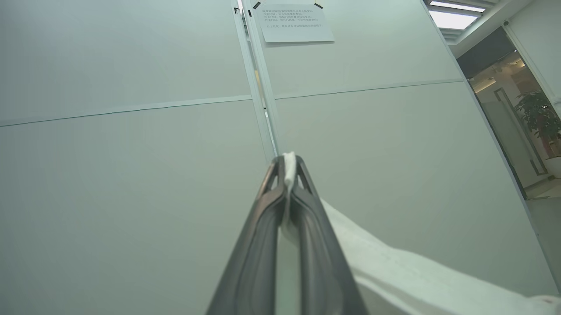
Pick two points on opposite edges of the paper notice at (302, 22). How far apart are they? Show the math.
Real size ≈ 25.8 cm
Edge pixels: (258, 24), (327, 22)
Size in pixels = √((327 - 258)² + (24 - 22)²) = 69 px
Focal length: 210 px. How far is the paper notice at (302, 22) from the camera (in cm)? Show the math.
Depth = focal length · real size / size in pixels = 210 · 25.8 / 69 = 78.5 cm
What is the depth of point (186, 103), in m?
0.616
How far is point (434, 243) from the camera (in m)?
0.674
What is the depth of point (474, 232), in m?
0.715
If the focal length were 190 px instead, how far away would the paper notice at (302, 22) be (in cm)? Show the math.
Depth = focal length · real size / size in pixels = 190 · 25.8 / 69 = 71.0 cm
